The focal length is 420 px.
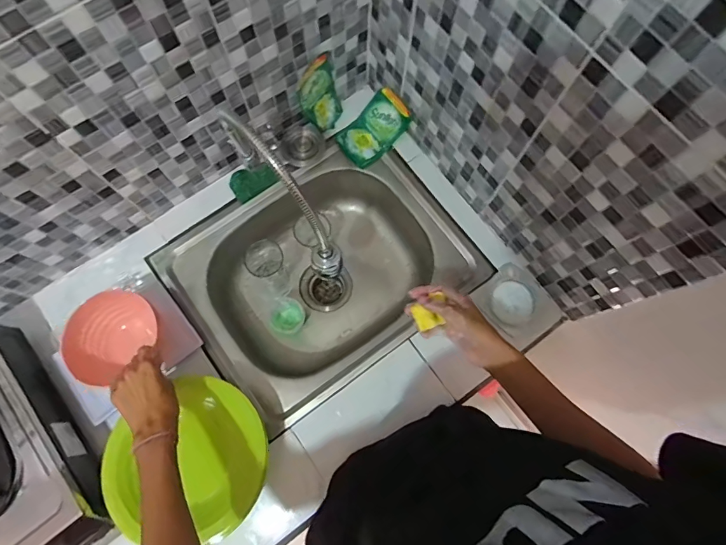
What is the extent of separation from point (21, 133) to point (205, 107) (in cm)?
23.8

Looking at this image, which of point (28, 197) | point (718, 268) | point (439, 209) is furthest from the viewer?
point (439, 209)

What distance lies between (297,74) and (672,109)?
20.74 inches

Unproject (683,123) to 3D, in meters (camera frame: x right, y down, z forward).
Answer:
(0.282, -0.131, 0.386)

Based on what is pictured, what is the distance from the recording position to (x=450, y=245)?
0.788 m

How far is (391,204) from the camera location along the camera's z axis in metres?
0.843

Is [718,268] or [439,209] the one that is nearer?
[718,268]

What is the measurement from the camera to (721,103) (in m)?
0.350

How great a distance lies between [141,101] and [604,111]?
22.05 inches

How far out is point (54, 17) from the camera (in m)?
0.417

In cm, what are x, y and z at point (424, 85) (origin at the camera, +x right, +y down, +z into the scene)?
(9.8, -30.1, 69.2)

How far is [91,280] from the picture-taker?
75.1cm

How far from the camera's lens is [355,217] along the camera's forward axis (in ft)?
3.052

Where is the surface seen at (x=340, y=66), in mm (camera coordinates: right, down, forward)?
(-41, -362, 751)

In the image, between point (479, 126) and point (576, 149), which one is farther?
point (479, 126)

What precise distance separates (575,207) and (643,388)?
1.278 feet

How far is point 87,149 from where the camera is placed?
568 mm

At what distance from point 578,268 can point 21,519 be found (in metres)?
0.914

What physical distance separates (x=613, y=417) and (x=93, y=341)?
922 millimetres

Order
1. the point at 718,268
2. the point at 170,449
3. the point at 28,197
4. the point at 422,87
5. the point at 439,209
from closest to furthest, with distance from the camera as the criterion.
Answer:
the point at 718,268, the point at 170,449, the point at 28,197, the point at 422,87, the point at 439,209

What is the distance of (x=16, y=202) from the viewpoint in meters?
0.559

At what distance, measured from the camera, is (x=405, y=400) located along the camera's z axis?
74.8cm

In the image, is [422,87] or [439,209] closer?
[422,87]
